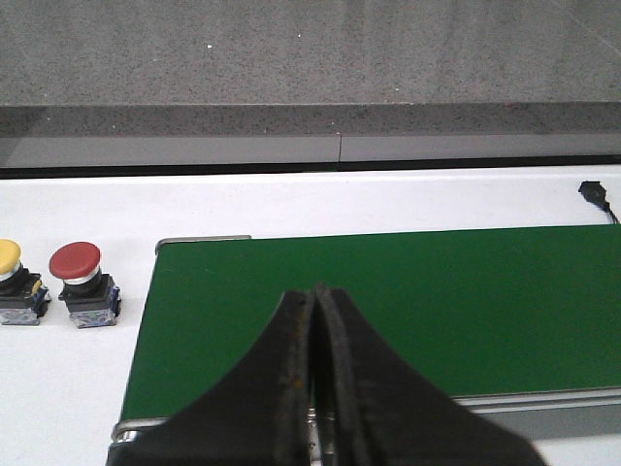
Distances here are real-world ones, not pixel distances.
Q1. Between point (240,416) and point (148,98), how far is it?
A1. ~0.519 metres

Q2. Point (133,263) closer than 0.8 metres to the lens? True or false?
A2. True

Q3. farther from camera: point (296,47) than point (148,98)? True or false?
A3. True

Q4. For this image, is point (322,249) less than 0.2 metres away from the camera? True or false?
A4. False

Q5. What's the depth of point (580,253) in this frame?
A5. ~0.399 metres

Q6. Between point (580,253) and point (322,249), what's the distance?
A6. ~0.214 metres

Q7. Is point (240,416) farther from the camera than point (91,102), or is it the other way around?
A7. Point (91,102)

